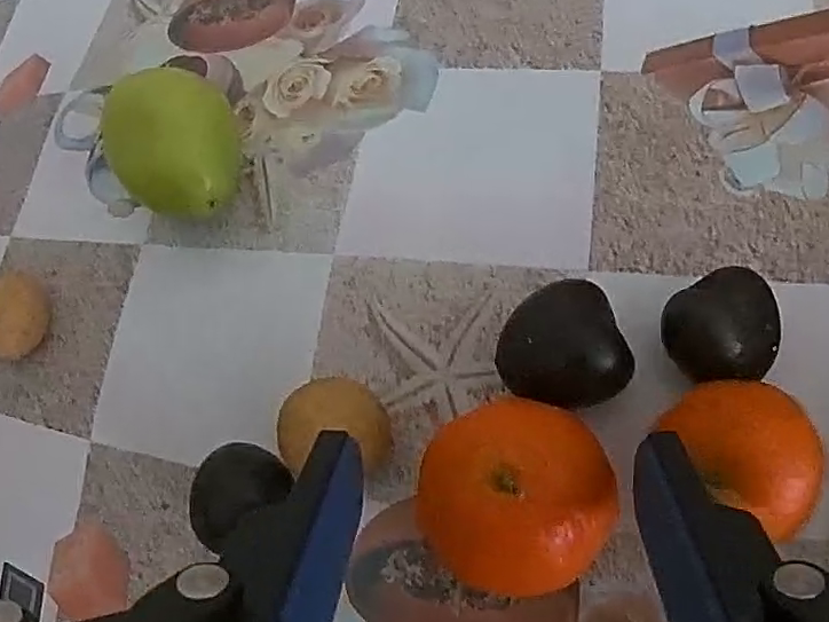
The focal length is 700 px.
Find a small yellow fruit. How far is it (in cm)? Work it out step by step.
Pixel: (325, 403)
Edges: (277, 426), (389, 426)
Span in pixels = 389 − 277 = 112 px
Physical span ≈ 2.5 cm
Depth = focal length × physical span ÷ span in pixels = 700 × 2.5 ÷ 112 = 15.6 cm
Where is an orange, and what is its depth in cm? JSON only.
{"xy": [516, 508], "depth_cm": 12.1}
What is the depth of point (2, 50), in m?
0.251
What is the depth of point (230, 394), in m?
0.172
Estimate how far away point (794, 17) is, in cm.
19.0
